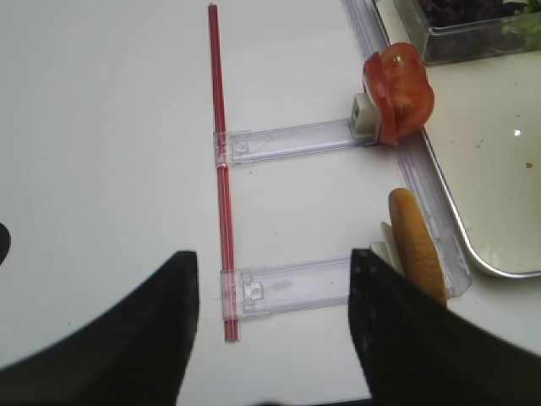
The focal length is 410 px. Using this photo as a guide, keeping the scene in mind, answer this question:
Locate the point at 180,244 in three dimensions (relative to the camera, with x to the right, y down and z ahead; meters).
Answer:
(-0.074, 0.049, 0.339)

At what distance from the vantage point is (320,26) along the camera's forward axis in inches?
18.31

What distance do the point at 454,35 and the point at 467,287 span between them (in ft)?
0.759

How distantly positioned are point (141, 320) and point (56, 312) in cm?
28.6

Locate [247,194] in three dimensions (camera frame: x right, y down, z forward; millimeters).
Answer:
(-21, 10, 360)

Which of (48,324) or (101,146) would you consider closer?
(48,324)

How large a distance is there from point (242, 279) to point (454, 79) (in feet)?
0.916

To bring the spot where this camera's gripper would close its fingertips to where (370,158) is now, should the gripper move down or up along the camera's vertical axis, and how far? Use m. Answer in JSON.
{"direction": "up", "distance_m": 0.051}

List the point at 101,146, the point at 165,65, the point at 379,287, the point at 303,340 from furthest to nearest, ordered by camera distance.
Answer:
the point at 165,65 > the point at 101,146 > the point at 303,340 > the point at 379,287

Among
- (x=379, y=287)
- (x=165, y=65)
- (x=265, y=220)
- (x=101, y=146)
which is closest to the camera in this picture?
(x=379, y=287)

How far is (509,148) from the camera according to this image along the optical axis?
362 millimetres

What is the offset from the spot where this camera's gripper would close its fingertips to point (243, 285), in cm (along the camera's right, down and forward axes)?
(-2.2, 5.0, 19.8)

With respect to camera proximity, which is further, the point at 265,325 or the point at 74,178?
the point at 74,178

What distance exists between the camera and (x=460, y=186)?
1.131 feet

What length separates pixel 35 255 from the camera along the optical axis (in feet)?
1.120

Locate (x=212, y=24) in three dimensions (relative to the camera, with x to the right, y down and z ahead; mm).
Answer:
(-67, -180, 472)

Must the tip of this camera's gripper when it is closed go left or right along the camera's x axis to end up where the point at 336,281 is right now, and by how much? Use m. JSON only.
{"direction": "right", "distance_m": 0.049}

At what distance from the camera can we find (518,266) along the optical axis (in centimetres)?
30.7

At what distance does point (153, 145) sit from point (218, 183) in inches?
3.09

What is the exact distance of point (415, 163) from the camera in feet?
1.189

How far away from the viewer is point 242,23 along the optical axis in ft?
1.548

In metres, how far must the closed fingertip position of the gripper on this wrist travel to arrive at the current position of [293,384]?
0.194

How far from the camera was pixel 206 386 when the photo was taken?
286mm

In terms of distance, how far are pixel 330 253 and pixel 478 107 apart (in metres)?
0.199

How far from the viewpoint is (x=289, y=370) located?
0.287 m

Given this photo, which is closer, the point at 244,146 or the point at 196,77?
the point at 244,146

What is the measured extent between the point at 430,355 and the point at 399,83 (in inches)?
11.67
